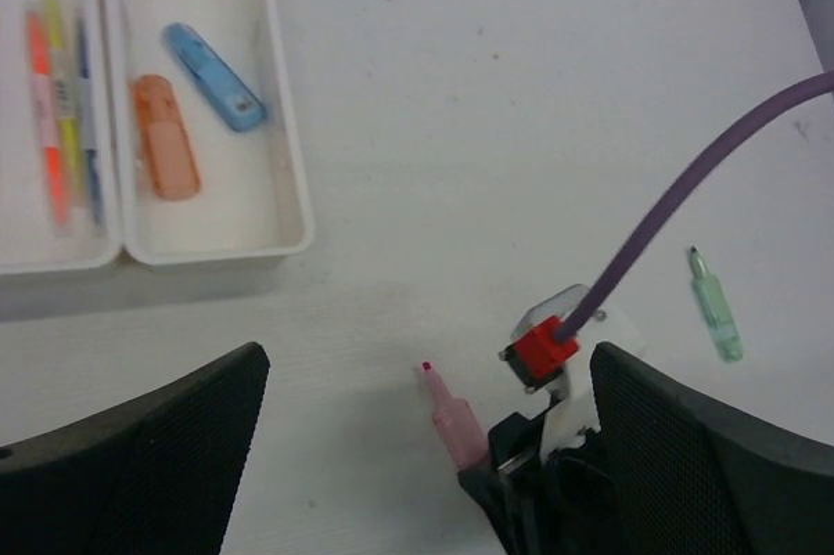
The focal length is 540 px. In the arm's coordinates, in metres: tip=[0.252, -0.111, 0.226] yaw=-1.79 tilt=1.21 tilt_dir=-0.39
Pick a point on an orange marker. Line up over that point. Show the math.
Orange marker: at (42, 72)
Spot straight below the gripper: (288, 429)
Error right in the image ≈ -0.170 m
Error up in the image ≈ 0.206 m
Image right, in the arm's axes = (cos(yaw), sin(yaw)) = (cos(-1.79), sin(-1.79)) = (-0.217, -0.976)
Image up, in the arm's axes = (-sin(yaw), cos(yaw)) = (0.976, -0.217)
Move = error right * image right + error up * image up = -0.170 * (-0.217, -0.976) + 0.206 * (0.976, -0.217) = (0.238, 0.121) m
Goal = tip + move = (0.252, -0.111) + (0.238, 0.121) = (0.490, 0.010) m
Length of the move = sqrt(0.238^2 + 0.121^2) = 0.267 m
Lined up already (within 0.02 m)? 0.267 >= 0.02, so no
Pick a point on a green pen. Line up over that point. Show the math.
Green pen: at (707, 284)
Spot straight below the gripper: (288, 429)
Error right in the image ≈ 0.373 m
Error up in the image ≈ 0.144 m
Image right, in the arm's axes = (cos(yaw), sin(yaw)) = (cos(-1.79), sin(-1.79)) = (-0.217, -0.976)
Image up, in the arm's axes = (-sin(yaw), cos(yaw)) = (0.976, -0.217)
Move = error right * image right + error up * image up = 0.373 * (-0.217, -0.976) + 0.144 * (0.976, -0.217) = (0.060, -0.395) m
Goal = tip + move = (0.252, -0.111) + (0.060, -0.395) = (0.312, -0.506) m
Length of the move = sqrt(0.060^2 + (-0.395)^2) = 0.400 m
Lined up already (within 0.02 m)? 0.400 >= 0.02, so no
